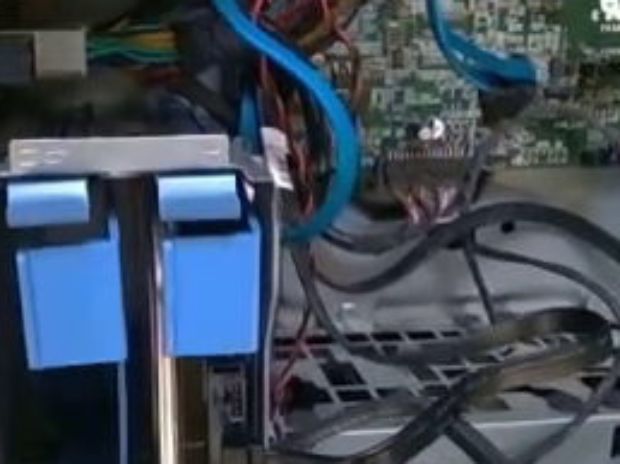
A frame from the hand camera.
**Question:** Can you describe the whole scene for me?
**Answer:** This is a close view of the inside of a computer, with a green circuit board across the top right and black cables looping over a grey metal surface below it. On the left is a metal bay with two pairs of blue tabs. Blue cables and thin red wires run down the middle.

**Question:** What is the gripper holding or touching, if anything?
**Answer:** No gripper is visible in the photo.

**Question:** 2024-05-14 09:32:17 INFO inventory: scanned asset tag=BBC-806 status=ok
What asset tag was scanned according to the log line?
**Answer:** BBC-806

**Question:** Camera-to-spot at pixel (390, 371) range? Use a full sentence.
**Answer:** The camera is separated from the spot at pixel (390, 371) by 327 mm.

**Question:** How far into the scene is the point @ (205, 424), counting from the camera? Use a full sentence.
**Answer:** The z-distance from the camera to the point @ (205, 424) is 212 mm.

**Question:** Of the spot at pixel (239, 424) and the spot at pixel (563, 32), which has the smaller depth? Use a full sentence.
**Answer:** Out of the spot at pixel (239, 424) and the spot at pixel (563, 32), closest to the camera is the spot at pixel (239, 424).

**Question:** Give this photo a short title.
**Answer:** Inside an open computer case

